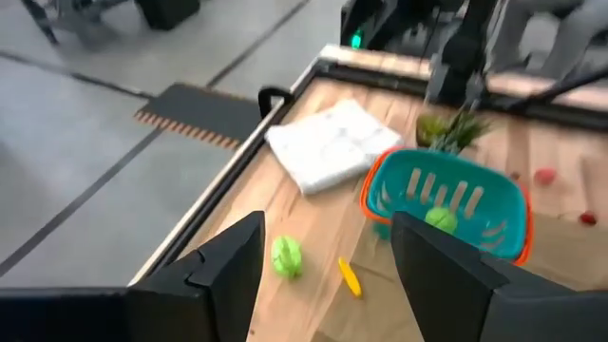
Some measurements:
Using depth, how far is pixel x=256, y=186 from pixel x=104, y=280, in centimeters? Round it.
131 centimeters
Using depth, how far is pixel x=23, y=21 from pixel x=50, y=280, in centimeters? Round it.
399 centimeters
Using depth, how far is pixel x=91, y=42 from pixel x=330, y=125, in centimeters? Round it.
371 centimeters
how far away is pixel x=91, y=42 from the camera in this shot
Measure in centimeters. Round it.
326 centimeters
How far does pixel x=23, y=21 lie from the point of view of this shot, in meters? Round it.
3.76 meters
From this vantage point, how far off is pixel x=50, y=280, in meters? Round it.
1.49 meters
